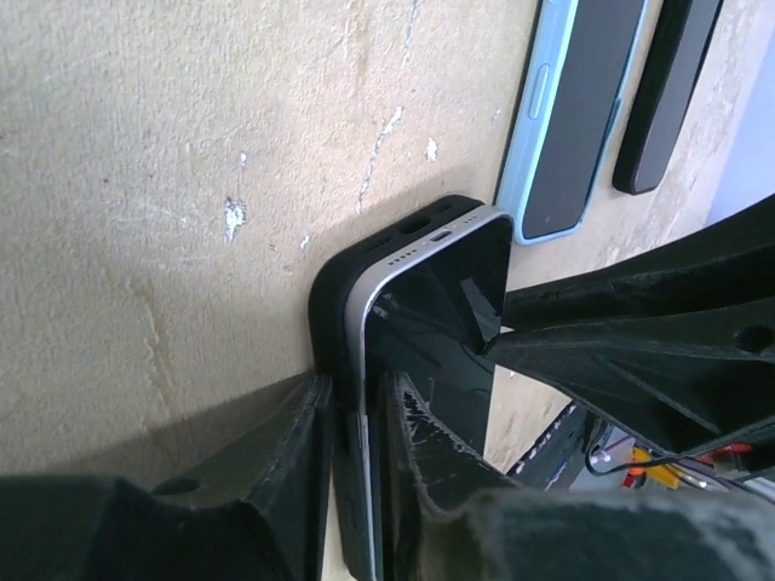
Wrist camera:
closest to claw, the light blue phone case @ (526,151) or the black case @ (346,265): The black case.
